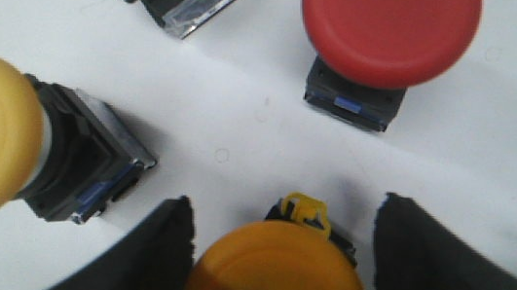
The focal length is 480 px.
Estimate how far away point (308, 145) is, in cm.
17.4
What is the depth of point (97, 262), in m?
0.088
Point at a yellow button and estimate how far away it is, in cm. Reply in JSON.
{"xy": [6, 104], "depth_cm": 10.4}
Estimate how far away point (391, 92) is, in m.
0.136
